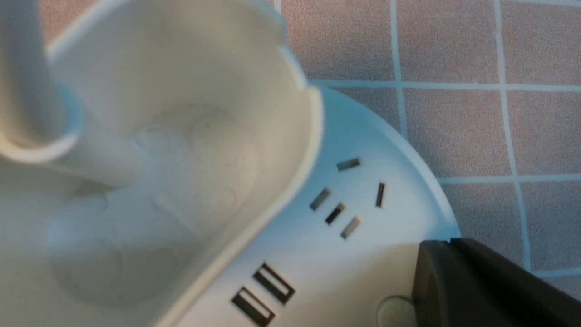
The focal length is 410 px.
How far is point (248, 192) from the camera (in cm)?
11.1
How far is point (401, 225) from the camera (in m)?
0.120
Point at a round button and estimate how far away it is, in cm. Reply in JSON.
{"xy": [396, 313], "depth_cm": 11.7}
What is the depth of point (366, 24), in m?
0.155
